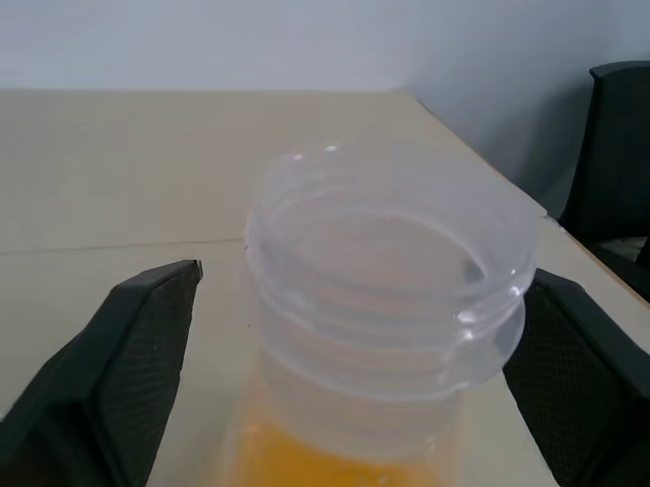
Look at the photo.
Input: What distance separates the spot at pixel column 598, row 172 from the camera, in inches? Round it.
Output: Somewhere near 31 in.
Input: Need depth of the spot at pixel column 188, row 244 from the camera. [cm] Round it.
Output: Depth: 28 cm.
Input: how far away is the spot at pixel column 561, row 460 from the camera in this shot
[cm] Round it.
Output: About 7 cm.
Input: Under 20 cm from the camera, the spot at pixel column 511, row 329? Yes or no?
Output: yes
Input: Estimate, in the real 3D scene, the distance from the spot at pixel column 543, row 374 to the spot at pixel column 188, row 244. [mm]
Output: That's roughly 252 mm.
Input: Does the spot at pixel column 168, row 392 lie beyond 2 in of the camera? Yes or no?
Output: yes
